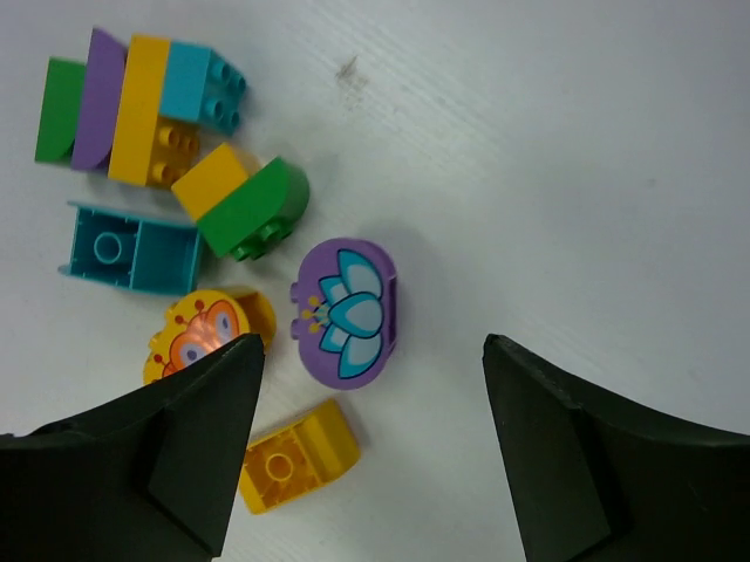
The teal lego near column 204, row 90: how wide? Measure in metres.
~0.035 m

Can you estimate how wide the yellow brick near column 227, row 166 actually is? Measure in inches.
~0.7 in

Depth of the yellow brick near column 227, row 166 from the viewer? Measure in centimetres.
~19.3 cm

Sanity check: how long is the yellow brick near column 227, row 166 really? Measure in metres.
~0.036 m

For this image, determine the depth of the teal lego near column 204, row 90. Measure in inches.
~7.6 in

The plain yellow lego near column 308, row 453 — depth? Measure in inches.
~8.1 in

